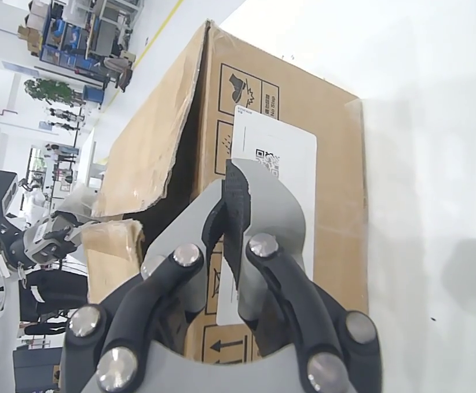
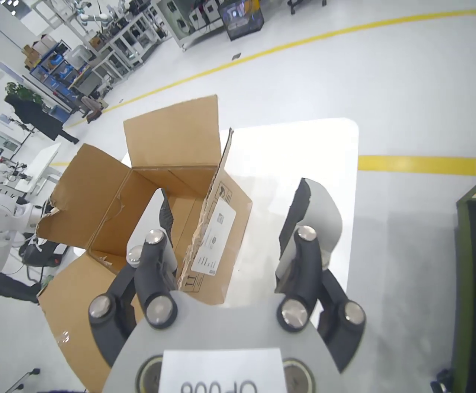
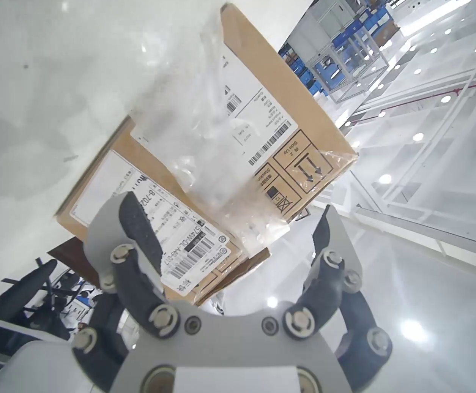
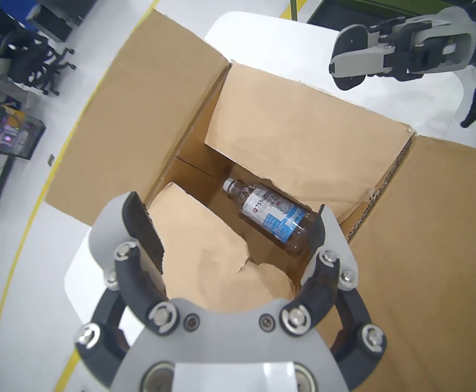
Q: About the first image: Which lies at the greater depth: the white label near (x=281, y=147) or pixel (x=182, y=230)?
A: the white label near (x=281, y=147)
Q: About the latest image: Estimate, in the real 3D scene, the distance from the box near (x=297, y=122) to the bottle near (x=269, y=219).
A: 5.9 inches
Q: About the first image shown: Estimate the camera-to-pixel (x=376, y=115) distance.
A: 9.3 inches
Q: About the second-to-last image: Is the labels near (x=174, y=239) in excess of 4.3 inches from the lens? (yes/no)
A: yes
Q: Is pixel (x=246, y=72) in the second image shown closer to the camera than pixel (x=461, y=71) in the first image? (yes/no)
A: no
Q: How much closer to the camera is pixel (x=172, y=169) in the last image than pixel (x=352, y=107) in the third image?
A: 222.0 inches
